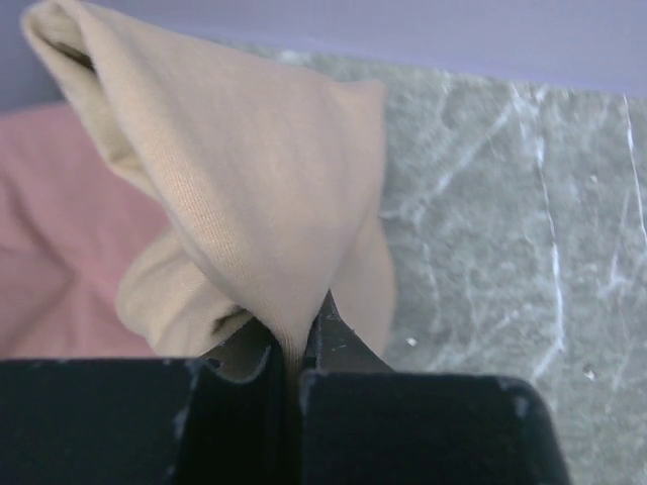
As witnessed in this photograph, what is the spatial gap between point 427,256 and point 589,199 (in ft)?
0.593

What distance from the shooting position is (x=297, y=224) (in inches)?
4.95

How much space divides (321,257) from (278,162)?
34 mm

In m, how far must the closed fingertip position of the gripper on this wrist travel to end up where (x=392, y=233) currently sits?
0.243

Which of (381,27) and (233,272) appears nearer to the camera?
(233,272)

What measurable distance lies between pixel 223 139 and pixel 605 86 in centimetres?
45.4

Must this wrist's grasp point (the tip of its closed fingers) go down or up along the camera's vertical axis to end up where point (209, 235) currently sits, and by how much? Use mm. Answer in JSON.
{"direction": "up", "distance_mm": 20}

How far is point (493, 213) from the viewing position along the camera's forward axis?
38.8 cm

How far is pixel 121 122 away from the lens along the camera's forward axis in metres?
0.102

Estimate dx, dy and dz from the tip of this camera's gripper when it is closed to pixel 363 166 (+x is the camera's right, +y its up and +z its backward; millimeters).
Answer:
(23, 50, -14)

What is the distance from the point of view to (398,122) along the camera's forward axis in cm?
39.3

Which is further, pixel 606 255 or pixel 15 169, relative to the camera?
pixel 606 255

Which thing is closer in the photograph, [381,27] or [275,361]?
[275,361]

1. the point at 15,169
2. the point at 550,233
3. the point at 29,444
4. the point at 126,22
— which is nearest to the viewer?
the point at 29,444

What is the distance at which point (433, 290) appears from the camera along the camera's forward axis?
376mm

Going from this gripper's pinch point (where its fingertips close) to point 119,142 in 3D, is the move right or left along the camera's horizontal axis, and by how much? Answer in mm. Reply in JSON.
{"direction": "left", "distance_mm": 52}

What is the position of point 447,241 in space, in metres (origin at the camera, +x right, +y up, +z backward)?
(0.121, 0.003, -0.382)

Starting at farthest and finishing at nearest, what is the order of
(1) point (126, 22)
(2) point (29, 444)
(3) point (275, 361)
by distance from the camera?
(1) point (126, 22)
(3) point (275, 361)
(2) point (29, 444)

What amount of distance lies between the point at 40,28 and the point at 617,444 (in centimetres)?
50.5

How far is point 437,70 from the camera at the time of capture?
0.402 metres

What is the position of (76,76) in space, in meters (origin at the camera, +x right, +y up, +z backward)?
(-0.066, 0.046, -0.105)

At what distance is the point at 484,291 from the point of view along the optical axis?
1.243 feet

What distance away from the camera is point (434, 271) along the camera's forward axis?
378 millimetres

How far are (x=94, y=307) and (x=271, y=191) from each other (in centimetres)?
19.6

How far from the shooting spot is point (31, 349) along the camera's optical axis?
0.240 m

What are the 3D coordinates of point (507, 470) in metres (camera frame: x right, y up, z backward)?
(0.014, -0.016, -0.029)
